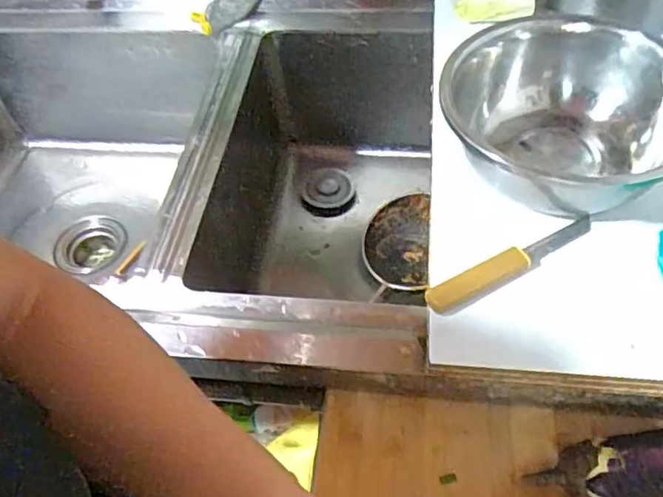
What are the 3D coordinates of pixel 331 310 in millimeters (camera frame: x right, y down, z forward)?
(0, 57, 545)

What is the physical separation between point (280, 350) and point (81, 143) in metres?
0.728

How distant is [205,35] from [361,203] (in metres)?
0.339

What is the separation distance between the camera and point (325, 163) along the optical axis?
3.286 ft

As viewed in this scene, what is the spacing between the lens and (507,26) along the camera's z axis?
0.601 meters

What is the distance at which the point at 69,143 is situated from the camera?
105.3 centimetres

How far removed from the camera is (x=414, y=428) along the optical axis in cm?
52.5

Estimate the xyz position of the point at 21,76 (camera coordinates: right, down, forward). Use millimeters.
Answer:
(-526, -291, 1003)

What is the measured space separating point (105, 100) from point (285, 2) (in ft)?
1.153

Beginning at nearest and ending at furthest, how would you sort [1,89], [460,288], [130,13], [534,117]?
[460,288], [534,117], [130,13], [1,89]

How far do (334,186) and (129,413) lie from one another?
657 mm

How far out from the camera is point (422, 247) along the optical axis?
0.879 m

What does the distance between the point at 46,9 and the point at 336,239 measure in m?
0.583

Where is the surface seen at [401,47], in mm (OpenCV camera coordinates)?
(99, -284, 838)

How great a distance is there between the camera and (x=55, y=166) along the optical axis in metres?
1.053

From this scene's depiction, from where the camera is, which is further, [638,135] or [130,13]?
[130,13]

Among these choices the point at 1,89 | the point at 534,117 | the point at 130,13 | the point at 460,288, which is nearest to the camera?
the point at 460,288

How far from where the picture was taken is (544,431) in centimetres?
50.6

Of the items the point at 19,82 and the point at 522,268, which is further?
the point at 19,82

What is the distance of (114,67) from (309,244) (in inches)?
16.54

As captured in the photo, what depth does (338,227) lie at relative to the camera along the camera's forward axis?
925mm

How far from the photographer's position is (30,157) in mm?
1066

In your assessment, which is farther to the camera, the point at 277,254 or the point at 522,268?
the point at 277,254
